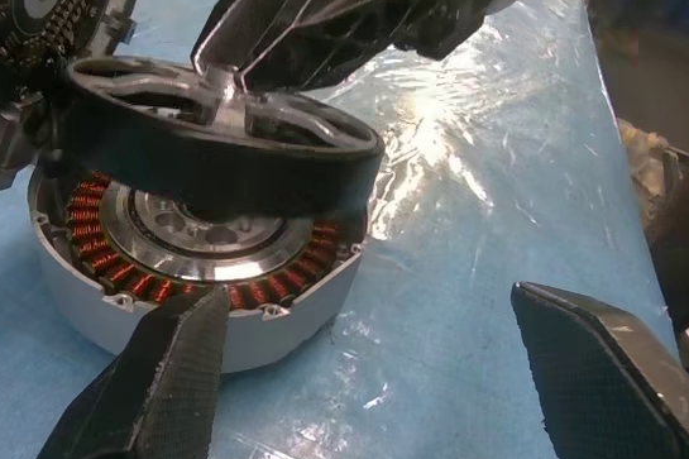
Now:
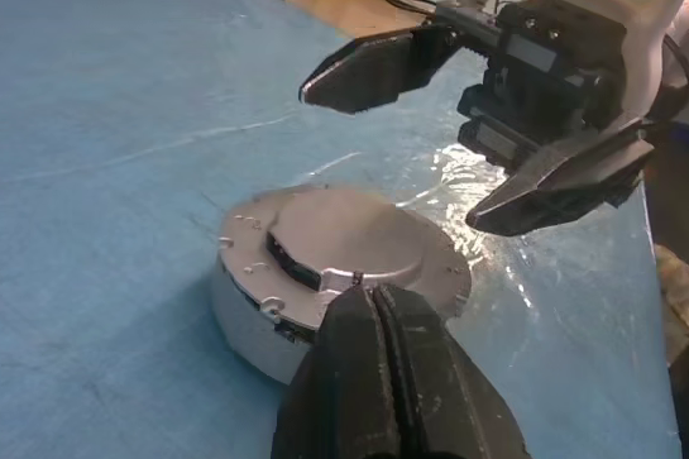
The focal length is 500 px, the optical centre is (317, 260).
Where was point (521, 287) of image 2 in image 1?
[469, 177]
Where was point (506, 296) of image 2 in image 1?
[452, 190]
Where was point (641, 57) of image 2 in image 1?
out of view
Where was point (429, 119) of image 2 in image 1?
hidden
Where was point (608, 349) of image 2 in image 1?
[578, 230]
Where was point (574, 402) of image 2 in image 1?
hidden
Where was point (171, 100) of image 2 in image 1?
hidden
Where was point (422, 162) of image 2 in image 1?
hidden
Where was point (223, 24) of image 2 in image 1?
out of view
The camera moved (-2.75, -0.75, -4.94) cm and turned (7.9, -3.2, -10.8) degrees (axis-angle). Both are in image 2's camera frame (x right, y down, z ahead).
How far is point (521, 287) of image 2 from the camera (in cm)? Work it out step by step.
Same point in image 1: (469, 177)
Lens distortion: small
Corrected for the turn = (469, 177) rotated by (-7.9, 3.2, 10.8) degrees = (505, 278)
Parallax in x = 505 - 521 = -16 px
Pixels from centre = 505 - 317 = 188 px
Depth = (focal length * move right - pixels from centre * move ahead) / parallax = (500 * (-2.75) - 188 * (-4.94)) / (-16) = (-1375 - (-928.72)) / (-16) = -446.28 / (-16) = 27.9 cm
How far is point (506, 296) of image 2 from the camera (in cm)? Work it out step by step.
Same point in image 1: (452, 190)
Lens distortion: small
Corrected for the turn = (452, 190) rotated by (-7.9, 3.2, 10.8) degrees = (486, 288)
Parallax in x = 486 - 506 = -20 px
Pixels from centre = 486 - 317 = 169 px
Depth = (focal length * move right - pixels from centre * move ahead) / parallax = (500 * (-2.75) - 169 * (-4.94)) / (-20) = (-1375 - (-834.86)) / (-20) = -540.14 / (-20) = 27.0 cm
